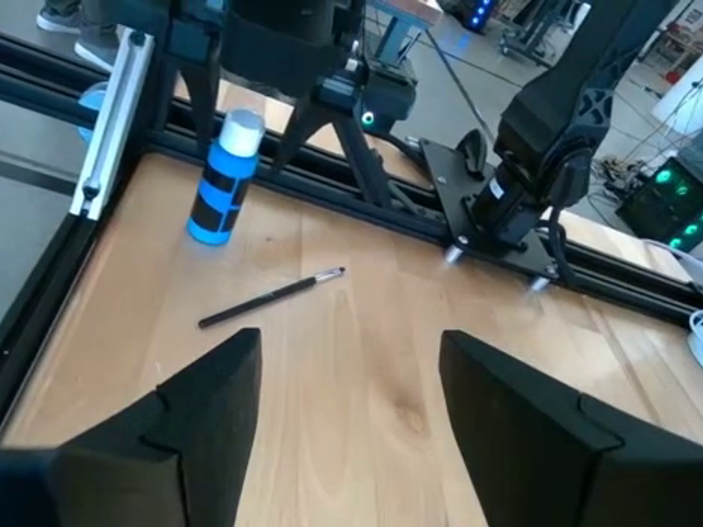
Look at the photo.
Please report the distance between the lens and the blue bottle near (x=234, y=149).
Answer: 31.5 centimetres
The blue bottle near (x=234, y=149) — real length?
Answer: 10.2 centimetres
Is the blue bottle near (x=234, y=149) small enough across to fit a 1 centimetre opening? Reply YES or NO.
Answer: NO
